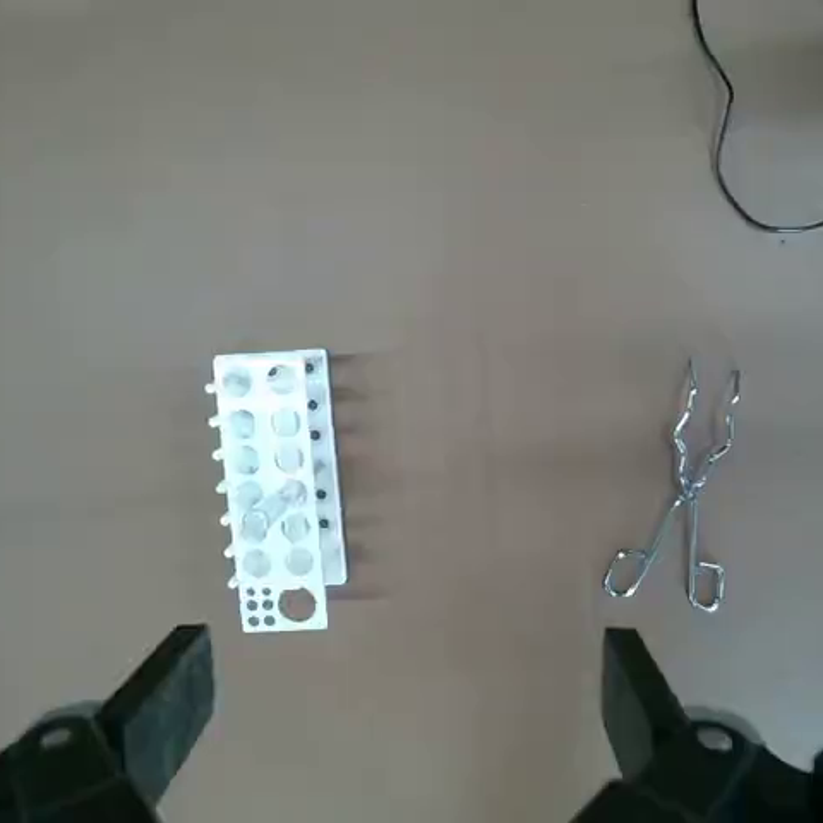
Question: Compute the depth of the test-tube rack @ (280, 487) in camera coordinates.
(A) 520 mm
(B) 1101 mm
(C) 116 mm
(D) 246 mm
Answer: A

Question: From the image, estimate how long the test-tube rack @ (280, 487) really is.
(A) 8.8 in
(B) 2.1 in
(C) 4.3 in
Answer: A

